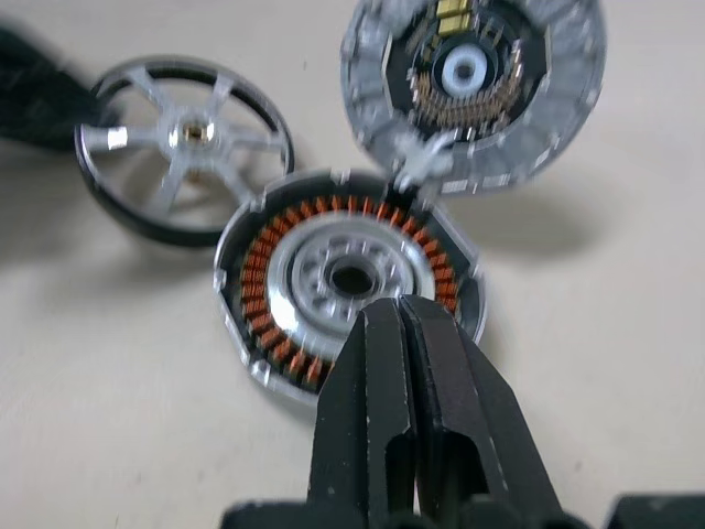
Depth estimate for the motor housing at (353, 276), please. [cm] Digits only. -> 15.8
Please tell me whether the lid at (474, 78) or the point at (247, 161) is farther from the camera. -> point at (247, 161)
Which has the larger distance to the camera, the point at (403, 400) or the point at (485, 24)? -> point at (485, 24)
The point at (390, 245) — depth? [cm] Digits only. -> 16.6
